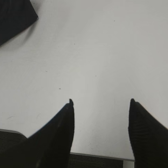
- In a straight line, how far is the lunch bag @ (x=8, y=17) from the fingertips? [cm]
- about 39.1 cm
